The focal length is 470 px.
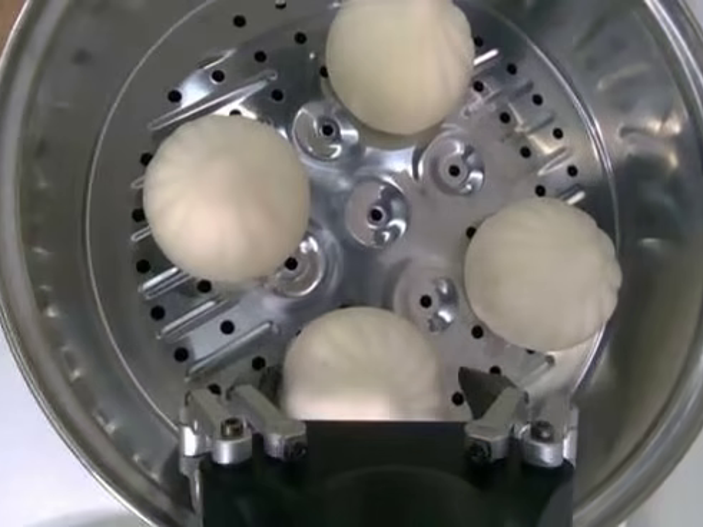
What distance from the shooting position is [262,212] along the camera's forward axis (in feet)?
0.674

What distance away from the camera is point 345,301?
0.788 feet

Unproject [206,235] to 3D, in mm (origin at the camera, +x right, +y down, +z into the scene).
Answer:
(-62, -12, 200)

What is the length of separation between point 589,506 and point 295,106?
0.221m

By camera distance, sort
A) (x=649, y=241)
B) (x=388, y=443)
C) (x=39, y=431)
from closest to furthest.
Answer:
(x=388, y=443) < (x=649, y=241) < (x=39, y=431)

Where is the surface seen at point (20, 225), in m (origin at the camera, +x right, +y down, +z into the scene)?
(-0.116, -0.013, 0.162)

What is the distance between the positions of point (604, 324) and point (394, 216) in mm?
115

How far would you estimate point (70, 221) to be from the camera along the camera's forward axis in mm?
195

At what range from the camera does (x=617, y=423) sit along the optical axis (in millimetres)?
195

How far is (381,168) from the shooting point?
0.824ft

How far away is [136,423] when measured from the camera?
0.665 feet

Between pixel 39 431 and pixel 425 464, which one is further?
pixel 39 431

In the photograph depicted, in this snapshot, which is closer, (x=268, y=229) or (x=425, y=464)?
(x=425, y=464)

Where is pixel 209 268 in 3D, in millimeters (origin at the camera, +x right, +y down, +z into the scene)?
(-63, 2, 208)

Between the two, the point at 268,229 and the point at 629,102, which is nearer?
the point at 268,229

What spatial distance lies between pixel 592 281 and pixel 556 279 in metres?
0.016

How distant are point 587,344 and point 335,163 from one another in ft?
0.549

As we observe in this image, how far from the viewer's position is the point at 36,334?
0.156 metres

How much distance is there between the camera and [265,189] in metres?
0.206

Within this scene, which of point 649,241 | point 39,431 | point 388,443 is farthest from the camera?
point 39,431

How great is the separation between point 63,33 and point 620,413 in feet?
0.887

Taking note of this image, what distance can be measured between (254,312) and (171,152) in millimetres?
84

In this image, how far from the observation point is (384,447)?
153 mm
